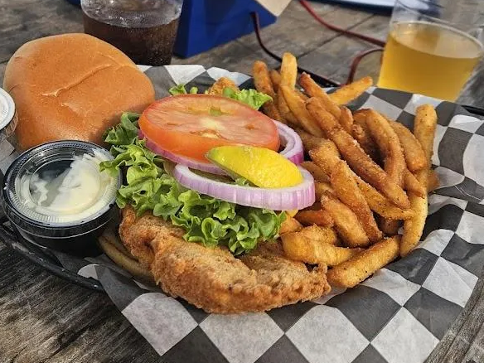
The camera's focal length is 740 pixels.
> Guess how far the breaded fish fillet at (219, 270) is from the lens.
35.8 centimeters
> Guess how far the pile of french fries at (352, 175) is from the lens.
41.9 centimeters
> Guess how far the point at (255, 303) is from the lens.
34.6 centimeters
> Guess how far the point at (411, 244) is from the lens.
40.1 centimeters
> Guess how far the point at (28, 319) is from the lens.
38.0 centimeters
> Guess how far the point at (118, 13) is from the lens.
57.4 centimeters
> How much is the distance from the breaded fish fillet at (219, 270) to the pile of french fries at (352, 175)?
10.8 centimeters
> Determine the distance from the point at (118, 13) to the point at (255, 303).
29.2 centimeters
